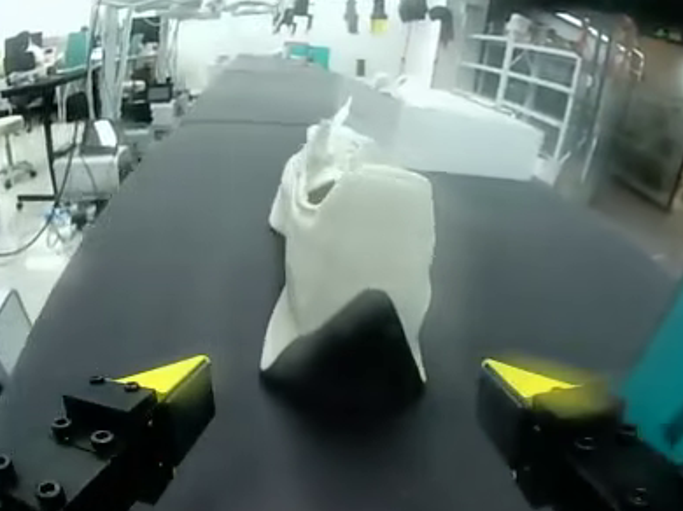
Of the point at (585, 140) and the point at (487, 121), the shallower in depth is the point at (487, 121).
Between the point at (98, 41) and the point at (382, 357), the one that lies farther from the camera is the point at (98, 41).
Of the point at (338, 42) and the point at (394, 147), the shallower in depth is the point at (394, 147).
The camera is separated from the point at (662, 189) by 3.4 m.
